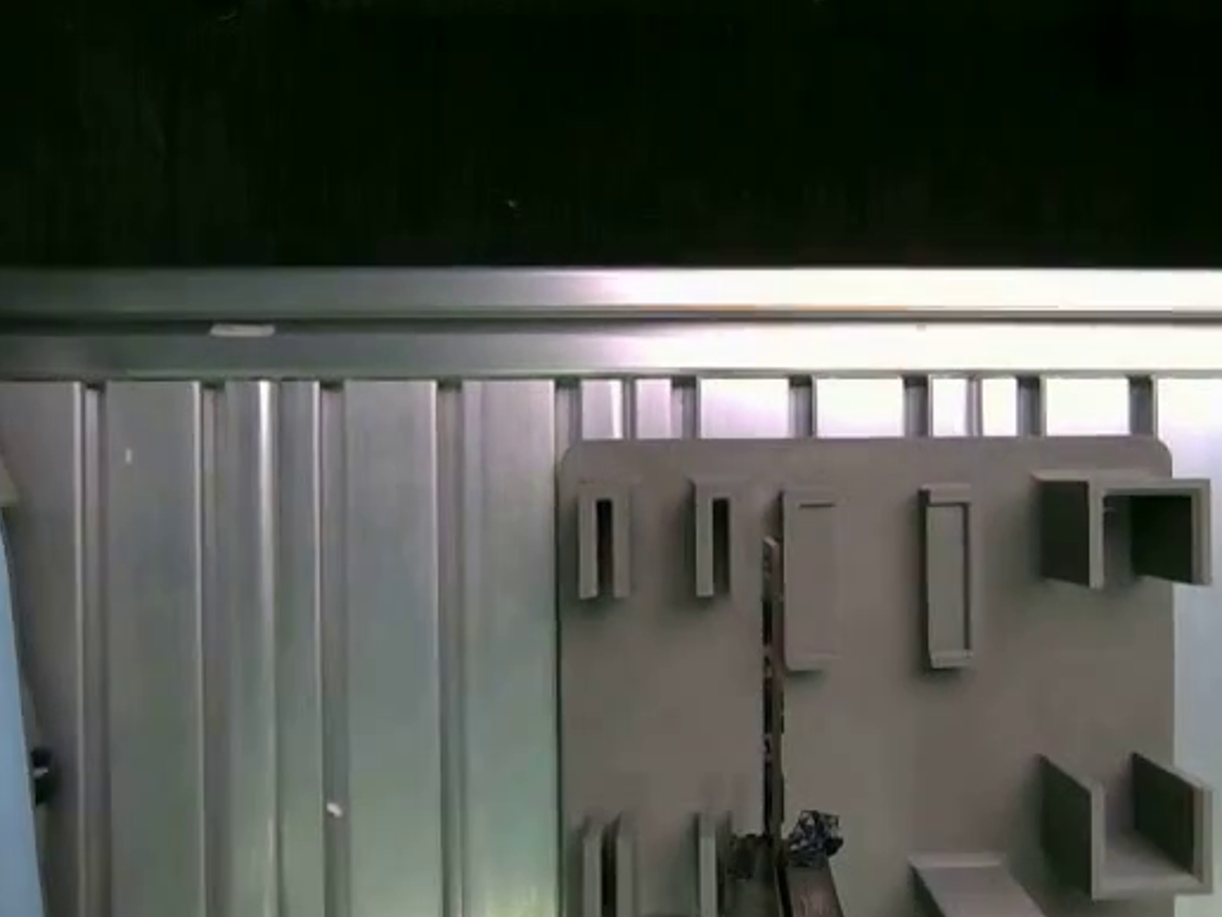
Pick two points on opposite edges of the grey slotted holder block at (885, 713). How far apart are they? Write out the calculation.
Real span ≈ 20.6 cm
Edge pixels: (562, 713), (1171, 713)
Span in pixels = 1171 − 562 = 609 px
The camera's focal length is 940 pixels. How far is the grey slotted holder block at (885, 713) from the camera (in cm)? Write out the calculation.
Depth = focal length × real span ÷ span in pixels = 940 × 20.6 ÷ 609 = 31.8 cm
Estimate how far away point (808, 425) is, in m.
0.322
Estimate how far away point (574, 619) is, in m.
0.312
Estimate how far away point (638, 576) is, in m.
0.312
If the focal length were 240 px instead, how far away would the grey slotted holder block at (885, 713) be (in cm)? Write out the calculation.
Depth = focal length × real span ÷ span in pixels = 240 × 20.6 ÷ 609 = 8.1 cm
